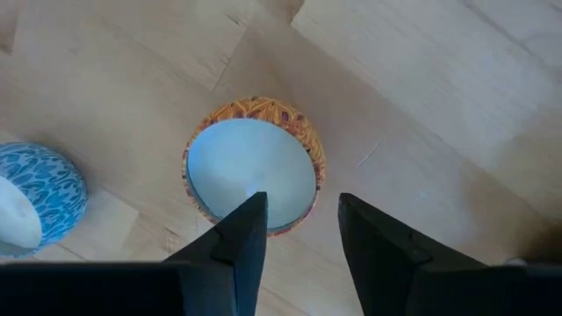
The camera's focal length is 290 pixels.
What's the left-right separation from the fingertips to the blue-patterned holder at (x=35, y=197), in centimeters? Left 13.3 centimeters
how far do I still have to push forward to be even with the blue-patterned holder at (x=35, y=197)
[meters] 0.029 meters
